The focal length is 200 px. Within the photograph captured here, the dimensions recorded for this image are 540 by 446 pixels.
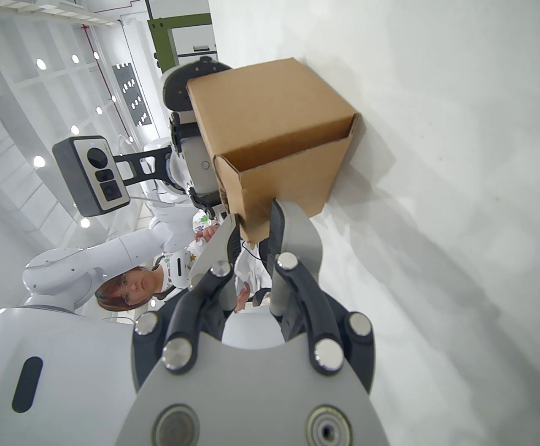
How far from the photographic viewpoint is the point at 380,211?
110mm

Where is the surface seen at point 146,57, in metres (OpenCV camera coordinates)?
(-3.226, -4.274, 5.225)

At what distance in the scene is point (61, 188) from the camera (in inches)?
157.51

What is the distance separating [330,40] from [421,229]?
115mm

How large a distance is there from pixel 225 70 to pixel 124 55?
7.775m

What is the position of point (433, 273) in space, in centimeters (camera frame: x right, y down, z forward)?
(7.8, 2.8, 8.6)

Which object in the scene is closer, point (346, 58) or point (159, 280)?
point (346, 58)

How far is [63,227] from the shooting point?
13.005ft

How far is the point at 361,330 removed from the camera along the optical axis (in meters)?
0.065

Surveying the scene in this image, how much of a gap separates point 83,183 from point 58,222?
555.1 cm

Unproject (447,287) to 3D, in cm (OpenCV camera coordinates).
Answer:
(8.0, 3.3, 8.0)

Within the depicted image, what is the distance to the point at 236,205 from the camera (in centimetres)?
12.5

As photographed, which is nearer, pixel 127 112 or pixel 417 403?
pixel 417 403

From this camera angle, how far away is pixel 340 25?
3.91 inches

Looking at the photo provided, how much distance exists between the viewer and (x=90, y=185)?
148 mm

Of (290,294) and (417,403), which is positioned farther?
(417,403)

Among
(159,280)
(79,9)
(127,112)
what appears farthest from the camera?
(127,112)

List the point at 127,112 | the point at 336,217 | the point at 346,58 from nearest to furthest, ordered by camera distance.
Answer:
1. the point at 346,58
2. the point at 336,217
3. the point at 127,112

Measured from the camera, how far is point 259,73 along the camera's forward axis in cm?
13.2

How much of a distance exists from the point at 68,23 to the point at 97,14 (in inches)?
30.27

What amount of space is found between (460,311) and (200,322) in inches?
4.15

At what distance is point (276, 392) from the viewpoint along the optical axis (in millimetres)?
48

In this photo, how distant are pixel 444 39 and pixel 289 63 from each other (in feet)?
0.342
